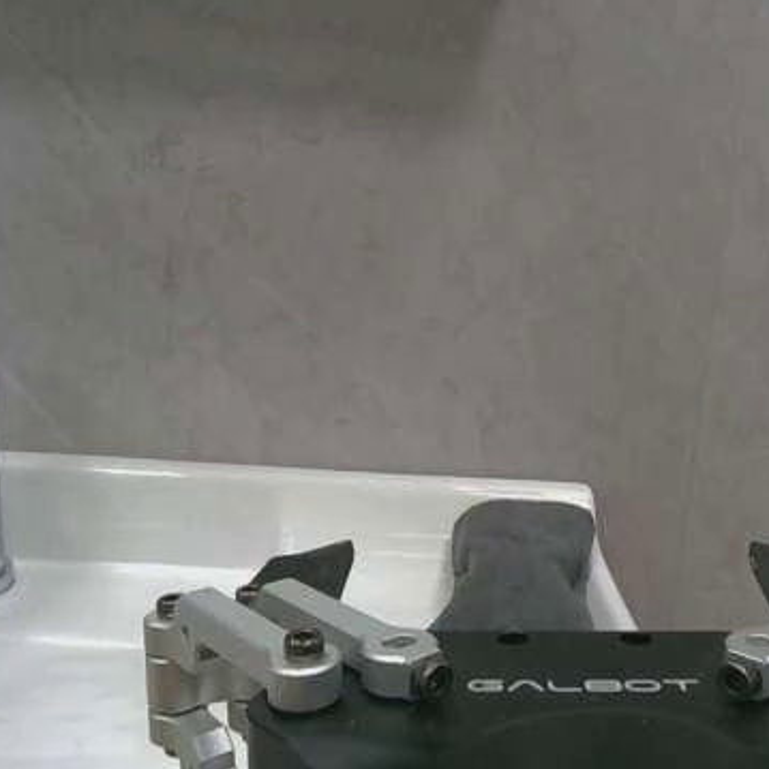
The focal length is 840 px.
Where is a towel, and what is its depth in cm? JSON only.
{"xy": [519, 564], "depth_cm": 47.6}
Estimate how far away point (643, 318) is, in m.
0.60
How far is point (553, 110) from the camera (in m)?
0.56
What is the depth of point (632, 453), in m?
0.62
